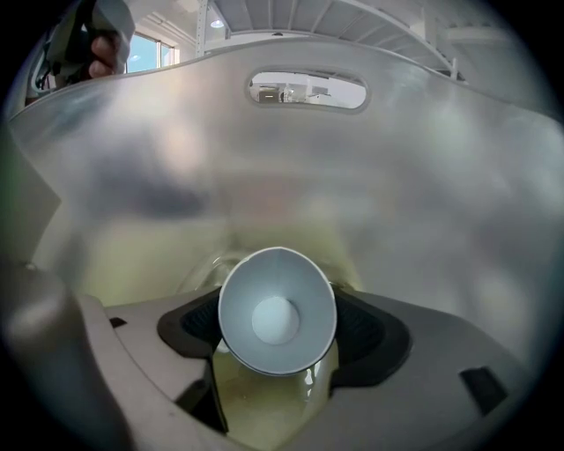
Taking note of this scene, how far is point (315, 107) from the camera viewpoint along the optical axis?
0.66 metres

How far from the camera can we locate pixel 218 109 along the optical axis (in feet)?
2.07

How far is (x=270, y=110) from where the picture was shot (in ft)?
2.20

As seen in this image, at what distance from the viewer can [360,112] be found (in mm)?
733

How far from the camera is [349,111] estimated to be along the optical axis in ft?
2.32

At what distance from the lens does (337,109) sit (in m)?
0.69

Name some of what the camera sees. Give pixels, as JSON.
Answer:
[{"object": "cup", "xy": [277, 310]}, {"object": "basket wall", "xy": [290, 158]}]

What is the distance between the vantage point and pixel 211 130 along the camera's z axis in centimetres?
77.2
